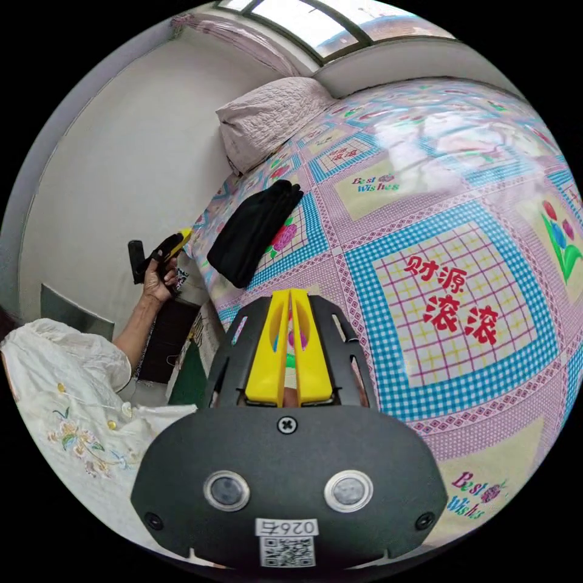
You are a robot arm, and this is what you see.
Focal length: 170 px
- Could you estimate how far the surface at (186,221) is from the camera (m)?
- 1.49 metres
- Could you check if the surface at (146,236) is closer to the camera than 0.9 metres?
- No
- Which lies at the greater depth: the surface at (240,170) or the surface at (278,144)?
- The surface at (240,170)
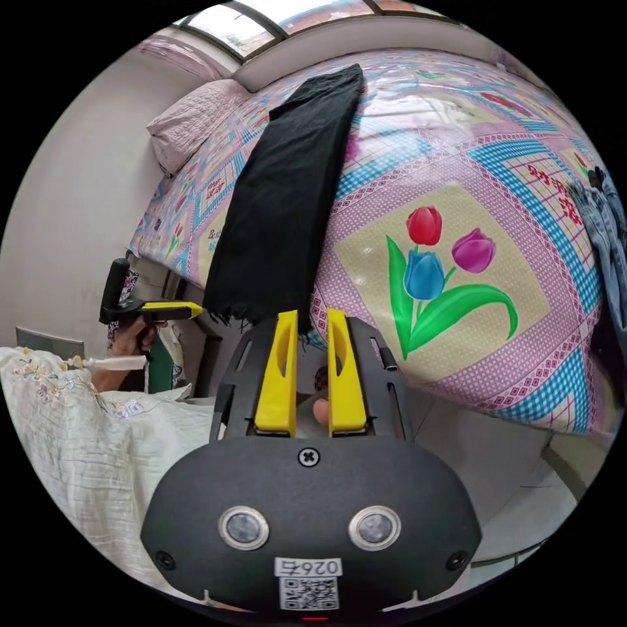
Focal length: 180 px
- Could you estimate how far the surface at (365,282) is from the camera (m)?
- 0.21 metres
- Could you check if the surface at (441,289) is closer to the camera than 0.1 metres?
- No
- Which lies at the greater depth: the surface at (189,343) or the surface at (327,173)?
- The surface at (189,343)
